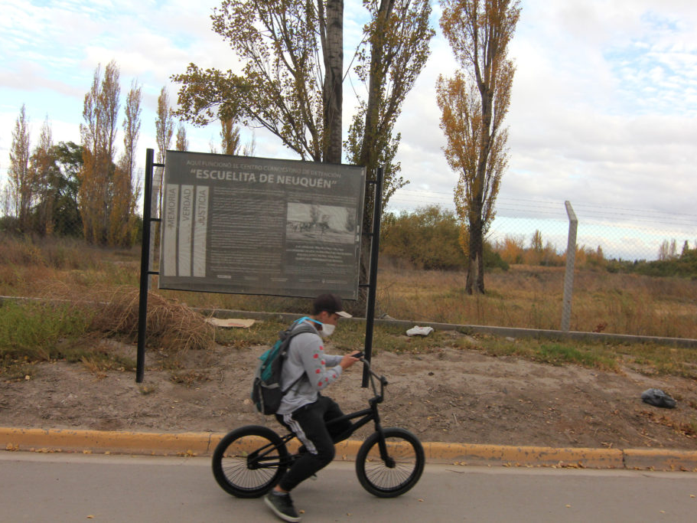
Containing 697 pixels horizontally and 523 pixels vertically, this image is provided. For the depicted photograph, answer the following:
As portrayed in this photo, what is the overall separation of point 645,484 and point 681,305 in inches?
434

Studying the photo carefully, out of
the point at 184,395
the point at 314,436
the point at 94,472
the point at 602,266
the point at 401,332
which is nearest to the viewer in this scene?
the point at 314,436

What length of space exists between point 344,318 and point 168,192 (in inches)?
178

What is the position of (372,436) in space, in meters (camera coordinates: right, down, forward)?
(0.17, 1.26, 3.79)

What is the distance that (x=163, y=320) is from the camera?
691 centimetres

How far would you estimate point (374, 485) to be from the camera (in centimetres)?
393

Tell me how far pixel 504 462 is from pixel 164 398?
3432mm

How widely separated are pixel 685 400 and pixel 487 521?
4115mm

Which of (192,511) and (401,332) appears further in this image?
(401,332)

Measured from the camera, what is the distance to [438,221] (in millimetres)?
37332

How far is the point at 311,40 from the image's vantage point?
9.81 meters

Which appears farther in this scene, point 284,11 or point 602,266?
point 602,266

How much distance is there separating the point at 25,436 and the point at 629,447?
5.67 metres

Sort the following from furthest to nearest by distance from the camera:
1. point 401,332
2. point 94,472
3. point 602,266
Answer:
point 602,266 → point 401,332 → point 94,472

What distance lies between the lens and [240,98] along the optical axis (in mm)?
9873

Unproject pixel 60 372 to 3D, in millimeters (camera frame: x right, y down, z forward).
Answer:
(-3160, 1218, 5698)

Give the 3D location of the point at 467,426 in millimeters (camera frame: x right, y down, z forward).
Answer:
(1209, 1668, 5369)

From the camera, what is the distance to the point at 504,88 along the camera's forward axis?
17.7m

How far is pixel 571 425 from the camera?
5.53 metres

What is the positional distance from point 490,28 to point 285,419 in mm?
17082

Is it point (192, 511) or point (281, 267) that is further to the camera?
point (281, 267)

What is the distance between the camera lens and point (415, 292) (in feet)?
57.7

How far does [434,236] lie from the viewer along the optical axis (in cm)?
3601
